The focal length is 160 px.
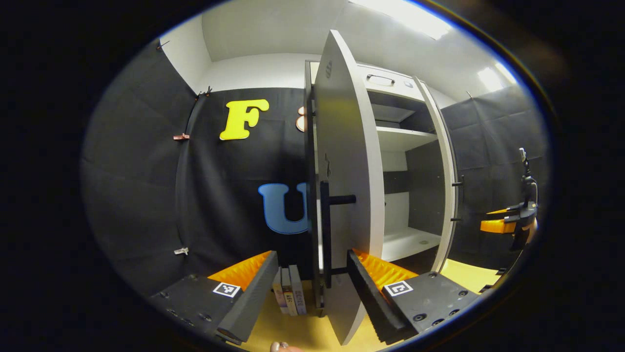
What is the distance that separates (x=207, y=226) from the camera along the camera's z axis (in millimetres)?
643

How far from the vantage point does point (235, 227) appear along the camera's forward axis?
677mm

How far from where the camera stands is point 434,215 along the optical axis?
489mm

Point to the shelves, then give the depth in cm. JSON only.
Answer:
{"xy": [408, 242], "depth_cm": 47.3}

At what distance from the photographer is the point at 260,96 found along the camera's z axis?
77.4 centimetres

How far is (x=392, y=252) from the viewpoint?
418 mm

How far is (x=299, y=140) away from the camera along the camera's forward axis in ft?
2.56

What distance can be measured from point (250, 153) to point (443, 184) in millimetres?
883

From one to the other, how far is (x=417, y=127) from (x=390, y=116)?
150 mm

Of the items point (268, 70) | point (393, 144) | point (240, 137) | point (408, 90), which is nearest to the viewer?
point (408, 90)

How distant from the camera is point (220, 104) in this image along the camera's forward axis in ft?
2.37

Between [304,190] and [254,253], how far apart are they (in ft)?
1.50

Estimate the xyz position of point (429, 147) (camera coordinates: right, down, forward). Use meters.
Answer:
(0.508, -0.148, 0.524)

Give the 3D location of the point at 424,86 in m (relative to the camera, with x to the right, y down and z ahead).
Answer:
(0.504, -0.467, 0.447)

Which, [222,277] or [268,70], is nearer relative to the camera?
[222,277]

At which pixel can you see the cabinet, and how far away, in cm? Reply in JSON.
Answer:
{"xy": [412, 142], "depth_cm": 54.8}

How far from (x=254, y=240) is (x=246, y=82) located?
113.6cm

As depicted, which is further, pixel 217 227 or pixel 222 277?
pixel 217 227

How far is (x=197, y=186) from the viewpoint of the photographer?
65.6 centimetres
